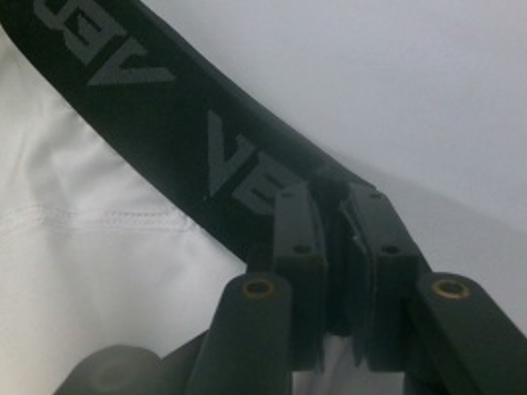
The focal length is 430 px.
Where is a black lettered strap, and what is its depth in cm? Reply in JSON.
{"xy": [201, 139], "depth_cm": 11.7}
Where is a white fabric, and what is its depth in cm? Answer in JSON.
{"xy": [498, 80], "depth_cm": 13.0}
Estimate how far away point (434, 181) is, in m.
0.12
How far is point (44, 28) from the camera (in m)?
0.13
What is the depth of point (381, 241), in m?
0.08
